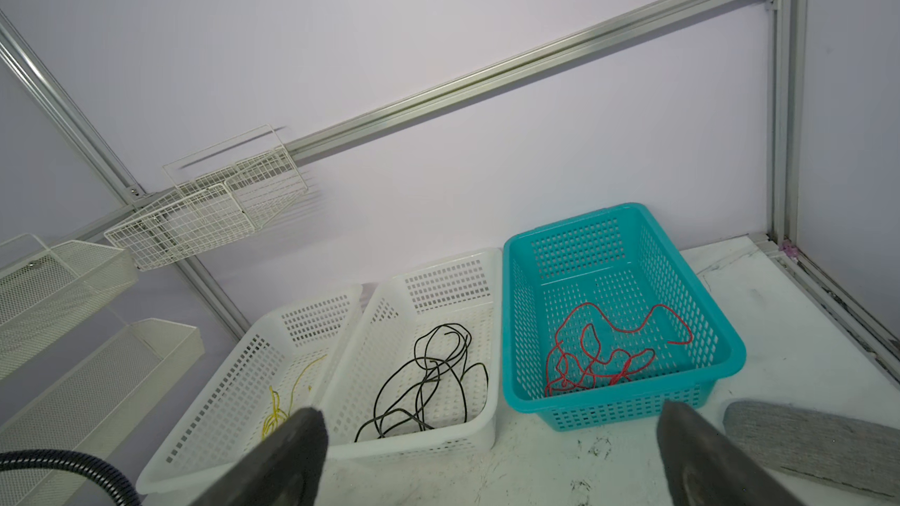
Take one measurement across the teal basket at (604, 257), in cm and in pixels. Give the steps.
Real size ≈ 33.1 cm
Opposite edges: (593, 212), (633, 418)
Size in pixels = √((633 − 593)² + (418 − 212)²) = 210 px
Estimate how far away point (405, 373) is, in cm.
62.9
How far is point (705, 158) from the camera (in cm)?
60.5
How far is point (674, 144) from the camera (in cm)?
60.0
